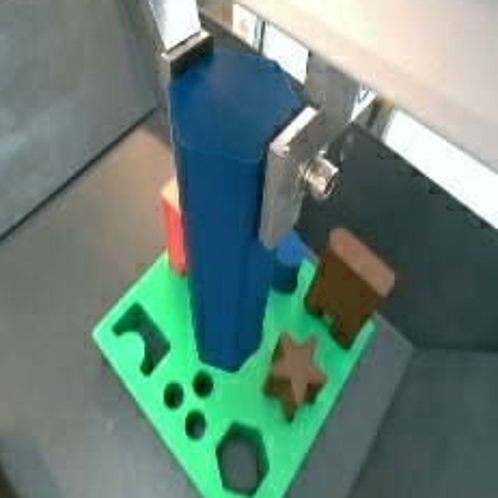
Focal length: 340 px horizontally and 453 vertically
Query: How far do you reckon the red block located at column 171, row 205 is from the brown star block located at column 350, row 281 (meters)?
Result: 0.177
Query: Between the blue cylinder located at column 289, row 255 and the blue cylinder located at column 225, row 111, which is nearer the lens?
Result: blue cylinder located at column 225, row 111
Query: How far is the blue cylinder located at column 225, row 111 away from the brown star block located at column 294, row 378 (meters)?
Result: 0.239
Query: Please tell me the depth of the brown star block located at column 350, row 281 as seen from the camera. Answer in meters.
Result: 0.312
